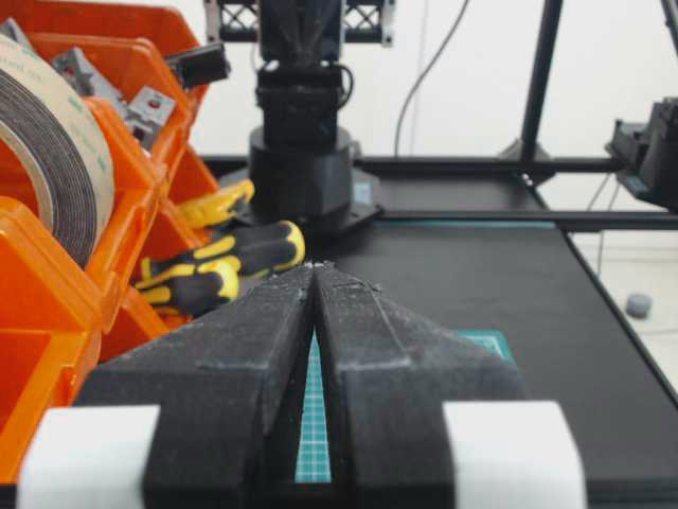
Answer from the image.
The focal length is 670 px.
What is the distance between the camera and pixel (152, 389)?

It's roughly 6.1 centimetres from the lens.

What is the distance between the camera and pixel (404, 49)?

It's roughly 191.1 centimetres from the lens.

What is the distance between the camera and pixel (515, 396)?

It's roughly 6.0 centimetres from the lens.

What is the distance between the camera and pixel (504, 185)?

It's roughly 92.2 centimetres from the lens.

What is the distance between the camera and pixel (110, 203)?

It's roughly 25.9 centimetres from the lens.

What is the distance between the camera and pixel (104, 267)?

It's roughly 24.1 centimetres from the lens.

